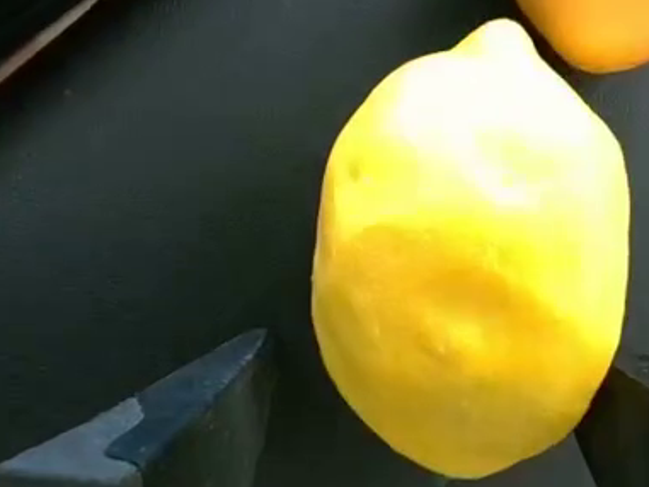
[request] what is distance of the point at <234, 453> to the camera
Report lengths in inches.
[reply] About 3.3 in from the camera.
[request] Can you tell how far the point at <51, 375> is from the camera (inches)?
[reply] 4.4 in.
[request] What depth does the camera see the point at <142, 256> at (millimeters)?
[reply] 117 mm, roughly.
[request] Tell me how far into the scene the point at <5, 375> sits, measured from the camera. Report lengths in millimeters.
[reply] 112 mm from the camera.
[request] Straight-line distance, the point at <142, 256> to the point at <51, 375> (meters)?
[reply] Close to 0.029 m.
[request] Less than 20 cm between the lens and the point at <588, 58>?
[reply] yes
